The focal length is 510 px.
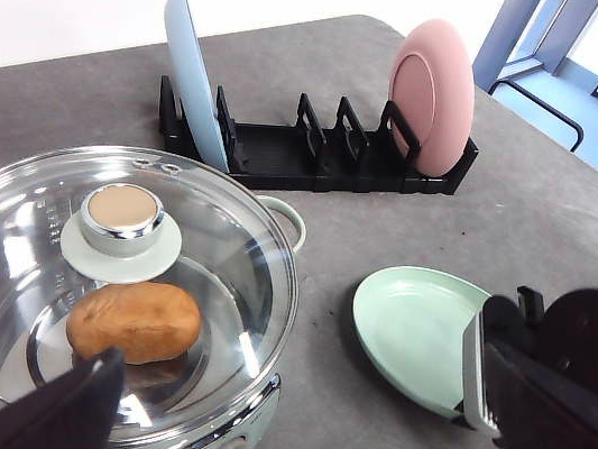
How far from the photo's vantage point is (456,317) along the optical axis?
1.869 ft

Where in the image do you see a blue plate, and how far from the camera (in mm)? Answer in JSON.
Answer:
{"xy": [193, 79], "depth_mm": 513}

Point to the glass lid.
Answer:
(7, 271)

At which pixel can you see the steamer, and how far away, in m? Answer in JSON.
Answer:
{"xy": [119, 327], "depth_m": 0.363}

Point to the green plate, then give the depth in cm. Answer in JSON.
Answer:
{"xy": [414, 331], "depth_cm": 54.3}

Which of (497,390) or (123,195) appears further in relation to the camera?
(123,195)

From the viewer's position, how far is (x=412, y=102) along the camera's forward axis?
675 mm

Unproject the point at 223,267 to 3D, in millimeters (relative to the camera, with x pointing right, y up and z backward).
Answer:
(-67, -39, -457)

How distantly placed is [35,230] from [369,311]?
0.324 meters

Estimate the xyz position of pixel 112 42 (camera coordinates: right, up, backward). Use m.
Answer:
(-0.284, 0.278, -0.796)

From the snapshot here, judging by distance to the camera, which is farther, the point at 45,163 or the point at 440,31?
the point at 440,31

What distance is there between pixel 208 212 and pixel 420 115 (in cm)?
34.8

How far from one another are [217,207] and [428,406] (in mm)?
260

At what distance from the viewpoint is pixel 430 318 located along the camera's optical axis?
56.1 centimetres

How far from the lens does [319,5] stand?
1.051 meters

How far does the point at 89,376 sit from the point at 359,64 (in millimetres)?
952

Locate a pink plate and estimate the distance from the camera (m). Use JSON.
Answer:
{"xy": [431, 95], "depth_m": 0.624}

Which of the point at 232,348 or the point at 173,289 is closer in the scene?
the point at 173,289

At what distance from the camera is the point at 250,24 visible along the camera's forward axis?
37.86 inches

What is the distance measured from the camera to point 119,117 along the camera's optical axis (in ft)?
2.252

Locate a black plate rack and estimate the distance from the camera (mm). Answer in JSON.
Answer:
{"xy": [310, 158], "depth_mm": 700}

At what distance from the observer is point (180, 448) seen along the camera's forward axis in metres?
0.290

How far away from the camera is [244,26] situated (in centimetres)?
95.5
